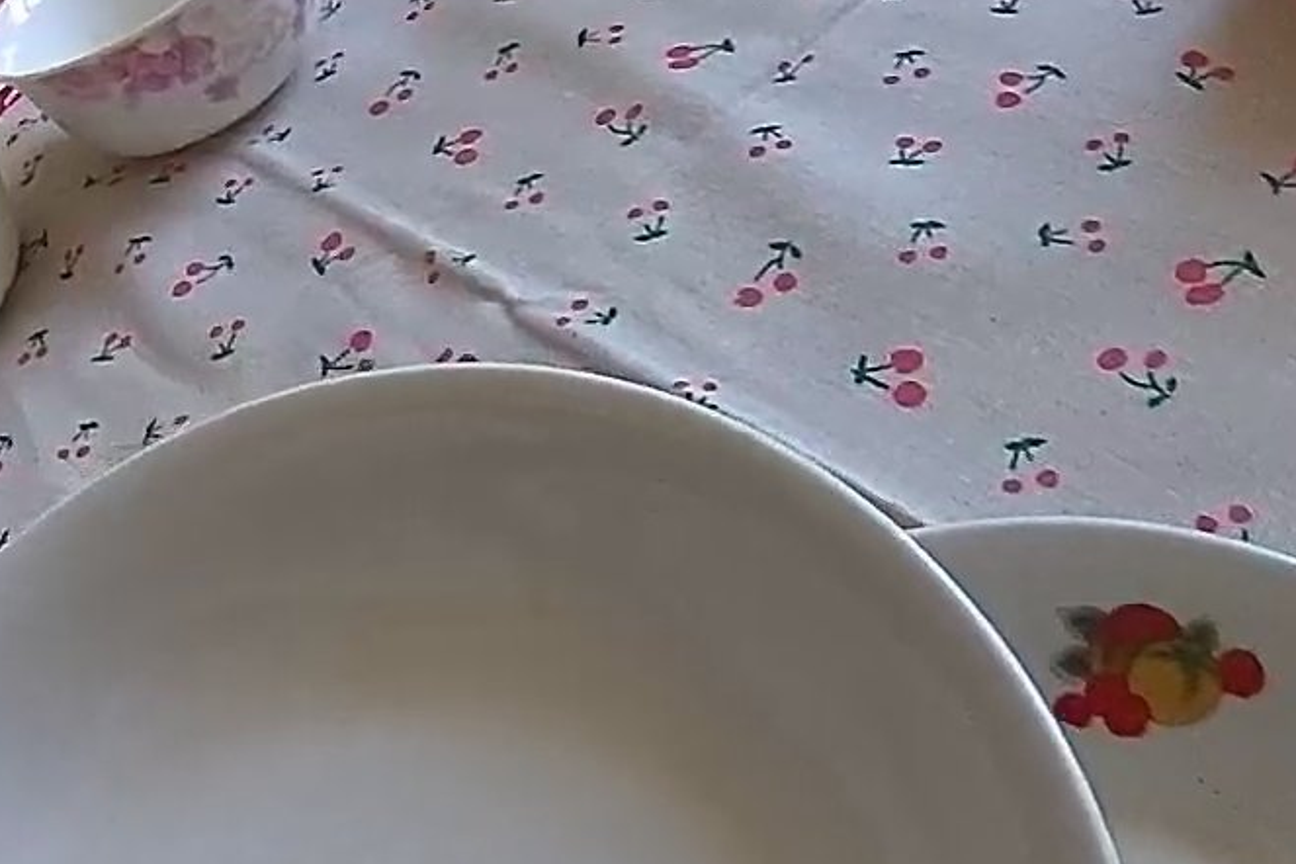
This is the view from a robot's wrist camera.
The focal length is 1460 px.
[request] Across the image, toward the fruit motif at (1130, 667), which way does the pink-flowered bowl at (165, 24) need to go? Left or right?
[reply] right
[request] Is the fruit motif skinnier than 0.04 metres?
[reply] yes
[request] Which horizontal direction does the large white bowl at (718, 800) take toward the fruit motif in this image, right or left?
[reply] right
